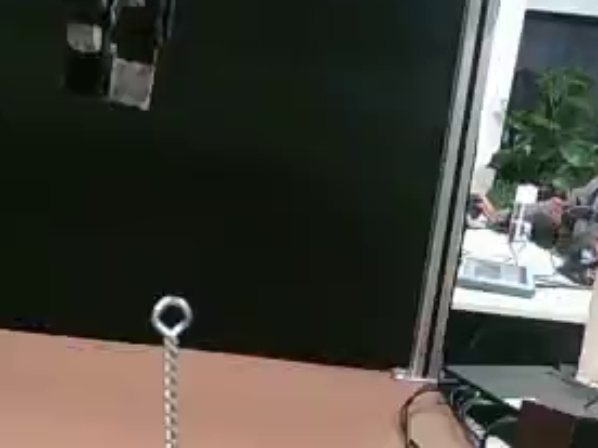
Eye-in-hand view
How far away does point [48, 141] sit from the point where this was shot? Roughly 126 cm
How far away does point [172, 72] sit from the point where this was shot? Roughly 126 cm
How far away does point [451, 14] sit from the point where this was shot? Roughly 127 cm
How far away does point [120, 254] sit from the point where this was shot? Roughly 130 cm
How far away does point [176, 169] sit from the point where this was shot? Roughly 128 cm
